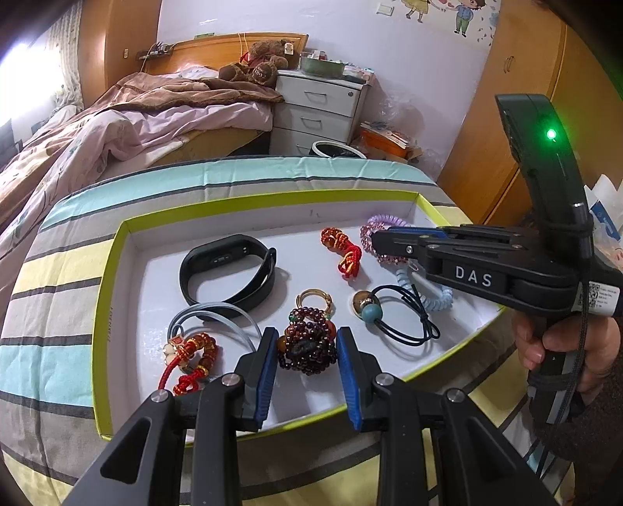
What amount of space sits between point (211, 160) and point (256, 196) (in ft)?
0.444

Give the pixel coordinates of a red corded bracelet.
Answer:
[187,354]

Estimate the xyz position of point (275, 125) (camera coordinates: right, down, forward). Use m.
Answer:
(-0.168, -0.728, 1.022)

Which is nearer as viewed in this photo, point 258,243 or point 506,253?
point 506,253

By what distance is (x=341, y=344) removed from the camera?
104 millimetres

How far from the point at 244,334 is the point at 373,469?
0.108 meters

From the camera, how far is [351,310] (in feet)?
0.520

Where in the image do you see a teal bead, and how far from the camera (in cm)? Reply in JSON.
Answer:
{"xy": [372, 313], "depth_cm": 14.2}

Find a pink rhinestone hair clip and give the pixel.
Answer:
[385,257]

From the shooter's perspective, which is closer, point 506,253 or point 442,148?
point 506,253

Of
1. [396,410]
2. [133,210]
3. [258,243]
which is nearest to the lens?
[396,410]

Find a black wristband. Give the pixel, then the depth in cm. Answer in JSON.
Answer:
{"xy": [227, 274], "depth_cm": 16.0}

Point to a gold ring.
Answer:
[313, 301]

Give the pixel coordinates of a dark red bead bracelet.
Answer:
(307, 346)

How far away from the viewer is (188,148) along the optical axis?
0.631 meters

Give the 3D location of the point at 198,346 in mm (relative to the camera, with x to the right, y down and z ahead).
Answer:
(-57, 38, 109)

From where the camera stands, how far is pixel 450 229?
158 mm

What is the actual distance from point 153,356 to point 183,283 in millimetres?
50

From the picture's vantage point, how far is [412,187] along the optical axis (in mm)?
302

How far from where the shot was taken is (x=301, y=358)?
0.364ft

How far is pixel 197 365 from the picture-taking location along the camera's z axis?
109 millimetres

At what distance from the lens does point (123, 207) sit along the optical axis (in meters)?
0.189

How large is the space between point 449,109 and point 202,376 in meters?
1.653
